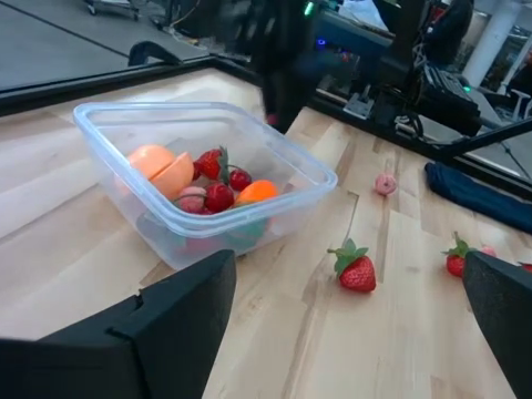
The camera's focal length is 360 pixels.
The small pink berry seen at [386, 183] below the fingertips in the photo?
No.
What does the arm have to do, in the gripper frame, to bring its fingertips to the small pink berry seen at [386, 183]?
Move the gripper 8.2 centimeters to the right, 9.1 centimeters down and 38.5 centimeters forward.
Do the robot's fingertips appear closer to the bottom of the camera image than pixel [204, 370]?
No.
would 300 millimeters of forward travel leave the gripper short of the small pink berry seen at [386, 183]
yes
